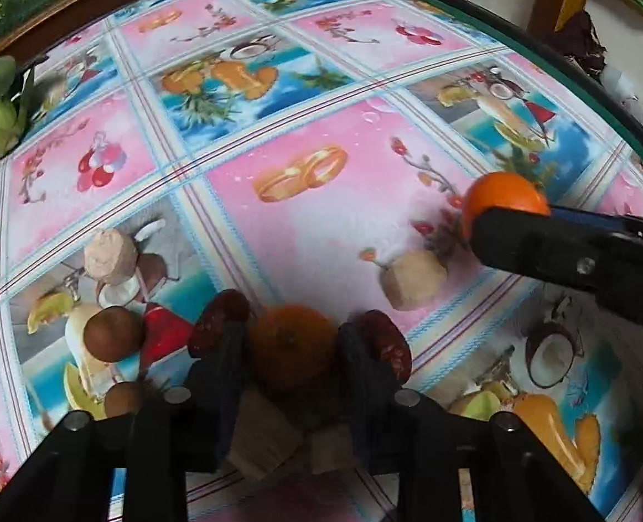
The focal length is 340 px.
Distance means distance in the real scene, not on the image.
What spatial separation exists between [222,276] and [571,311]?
16.7 cm

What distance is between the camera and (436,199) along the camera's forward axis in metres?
0.161

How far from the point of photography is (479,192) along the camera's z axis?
0.101 m

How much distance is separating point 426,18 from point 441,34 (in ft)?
0.123

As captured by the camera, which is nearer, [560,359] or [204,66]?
[560,359]

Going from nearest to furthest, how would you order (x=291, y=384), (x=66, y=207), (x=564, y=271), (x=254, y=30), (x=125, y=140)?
(x=564, y=271) < (x=291, y=384) < (x=66, y=207) < (x=125, y=140) < (x=254, y=30)

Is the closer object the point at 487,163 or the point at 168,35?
the point at 487,163

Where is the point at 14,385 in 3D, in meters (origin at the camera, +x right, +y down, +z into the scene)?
(-0.155, 0.067, 0.112)

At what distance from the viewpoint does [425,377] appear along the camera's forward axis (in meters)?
0.123

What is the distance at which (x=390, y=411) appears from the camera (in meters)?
0.074

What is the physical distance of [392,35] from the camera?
0.799 feet

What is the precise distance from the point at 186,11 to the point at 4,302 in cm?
33.6

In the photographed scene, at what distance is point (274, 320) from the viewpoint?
110 millimetres

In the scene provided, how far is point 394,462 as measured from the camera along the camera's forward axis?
6.6 centimetres

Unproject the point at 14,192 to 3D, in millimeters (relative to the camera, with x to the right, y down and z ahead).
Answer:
(-226, -50, 172)

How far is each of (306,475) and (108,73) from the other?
345mm

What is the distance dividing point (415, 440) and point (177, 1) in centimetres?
44.5

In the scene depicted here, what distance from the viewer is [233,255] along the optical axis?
0.147 meters

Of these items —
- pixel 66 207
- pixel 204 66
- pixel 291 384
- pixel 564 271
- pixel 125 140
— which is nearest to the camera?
pixel 564 271

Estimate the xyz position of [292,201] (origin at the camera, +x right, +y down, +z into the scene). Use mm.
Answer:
(-14, -28, 160)

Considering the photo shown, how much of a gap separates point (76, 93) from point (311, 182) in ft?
0.834

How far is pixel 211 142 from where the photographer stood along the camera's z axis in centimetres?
18.0
